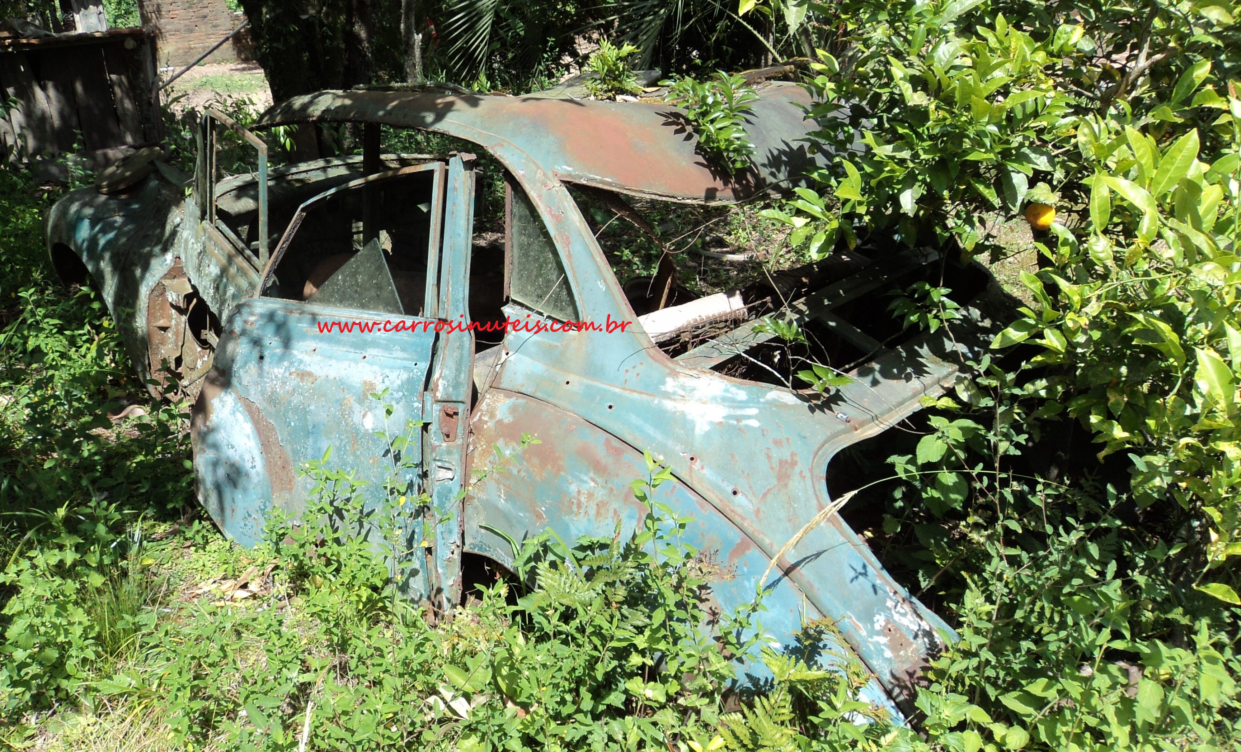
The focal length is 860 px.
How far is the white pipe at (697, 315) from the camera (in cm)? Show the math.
Opposite edges: (644, 330), (743, 300)
Real size ≈ 37.1 cm
Size in pixels = √((743 − 644)² + (330 − 300)²) = 103 px
Depth = focal length × real size / size in pixels = 860 × 37.1 / 103 = 309.8 cm
